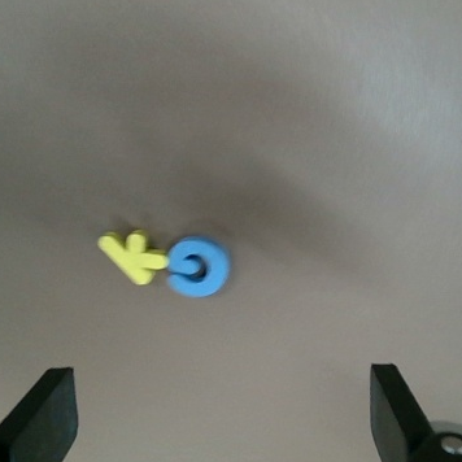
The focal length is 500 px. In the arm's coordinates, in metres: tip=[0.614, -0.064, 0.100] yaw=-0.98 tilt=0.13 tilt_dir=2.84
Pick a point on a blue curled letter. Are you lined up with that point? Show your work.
Blue curled letter: at (199, 260)
Going straight down, the gripper lands at: (254, 268)
Offset right in the image ≈ -0.029 m
Offset up in the image ≈ 0.005 m
Image right, in the arm's axes = (cos(yaw), sin(yaw)) = (cos(-0.98), sin(-0.98)) = (0.557, -0.830)
Image up, in the arm's axes = (-sin(yaw), cos(yaw)) = (0.830, 0.557)
Move = offset right × image right + offset up × image up = -0.029 × (0.557, -0.830) + 0.005 × (0.830, 0.557) = (-0.012, 0.027) m
New position = tip + move = (0.614, -0.064) + (-0.012, 0.027) = (0.602, -0.037) m
Length of the move = √((-0.012)² + 0.027²) = 0.030 m
Lined up (within 0.02 m)? 0.030 ≥ 0.02, so no
